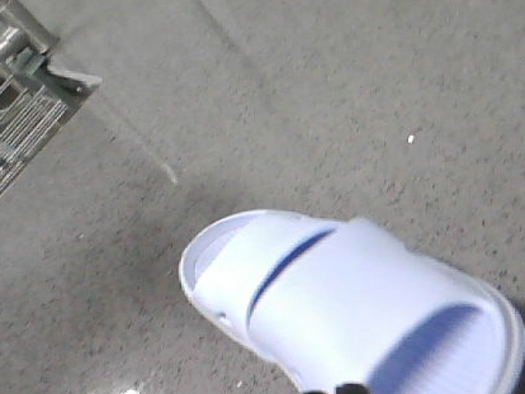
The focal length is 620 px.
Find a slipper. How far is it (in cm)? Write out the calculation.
Location: (327, 298)
Opposite edges: (302, 392), (401, 243)
Size in the image = √((401 − 302)² + (392 − 243)²) = 179 px
True size ≈ 8.7 cm
Distance = focal length × true size ÷ size in the image = 620 × 8.7 ÷ 179 = 30.1 cm
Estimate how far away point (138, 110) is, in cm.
74.4
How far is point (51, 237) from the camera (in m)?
0.669
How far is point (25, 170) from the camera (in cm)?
80.9
